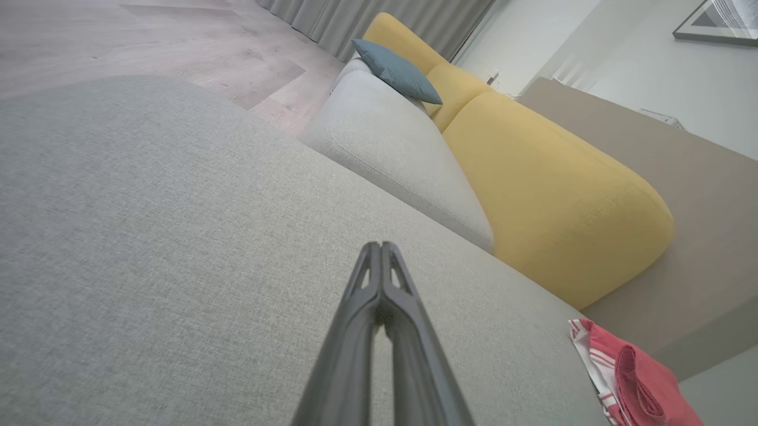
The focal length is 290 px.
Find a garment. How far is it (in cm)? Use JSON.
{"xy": [633, 373], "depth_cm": 37.7}
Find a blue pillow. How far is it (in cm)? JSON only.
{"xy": [397, 71], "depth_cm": 157.3}
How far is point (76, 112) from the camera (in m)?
0.24
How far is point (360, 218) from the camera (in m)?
0.35
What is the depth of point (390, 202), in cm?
46.6
